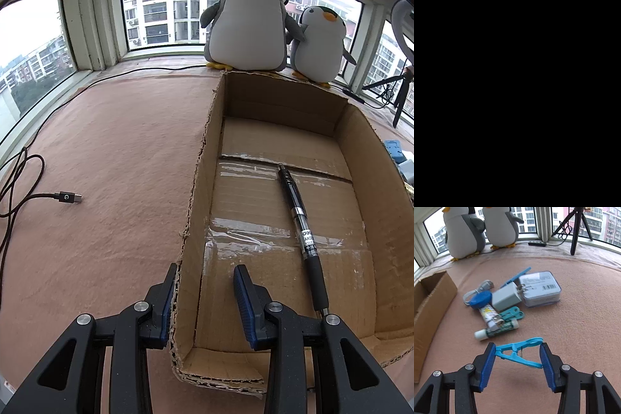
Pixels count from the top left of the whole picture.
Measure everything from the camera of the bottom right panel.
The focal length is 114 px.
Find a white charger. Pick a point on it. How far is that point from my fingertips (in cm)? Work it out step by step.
Where the fingertips would meet: at (518, 347), depth ≈ 12.9 cm
White charger: at (506, 296), depth ≈ 18.8 cm
Forward = object depth − fingertip depth = 18.8 − 12.9 = 5.9 cm
Right of the fingertips ≈ -1.9 cm
Down from the fingertips ≈ -6.8 cm
Straight-line distance = √(forward² + right² + down²) = √(5.9² + (-1.9)² + (-6.8)²) = 9.2 cm
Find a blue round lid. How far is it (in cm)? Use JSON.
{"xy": [480, 299], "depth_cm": 20.3}
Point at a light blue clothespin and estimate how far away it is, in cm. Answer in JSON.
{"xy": [515, 354], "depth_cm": 11.0}
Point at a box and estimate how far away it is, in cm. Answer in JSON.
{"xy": [424, 313], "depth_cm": 16.6}
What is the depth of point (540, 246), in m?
0.361
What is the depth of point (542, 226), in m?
0.333
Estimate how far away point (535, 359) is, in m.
0.153
